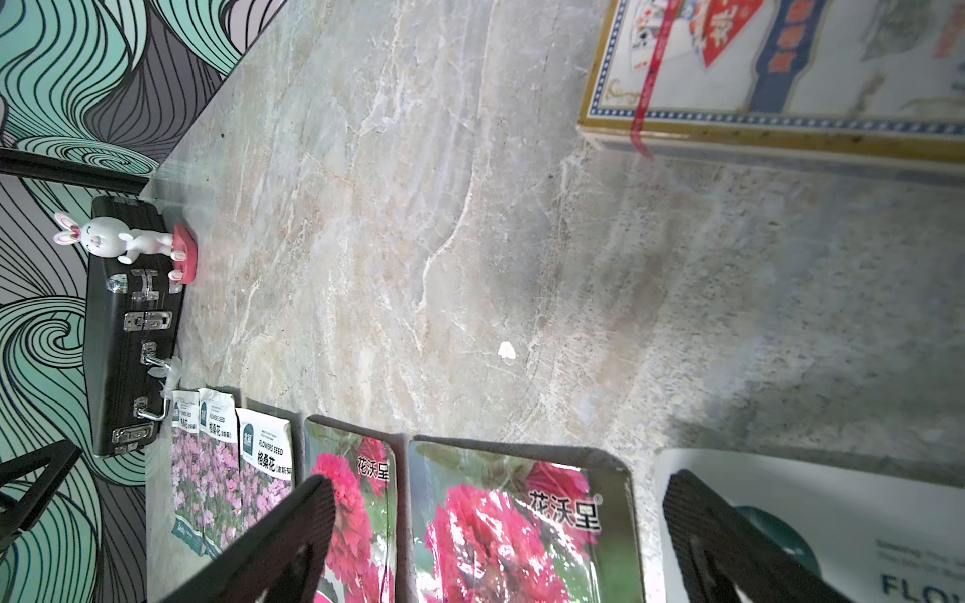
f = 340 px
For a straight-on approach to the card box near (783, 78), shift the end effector 2.8in right and 3.8in up.
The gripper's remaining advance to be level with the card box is 1.3in.
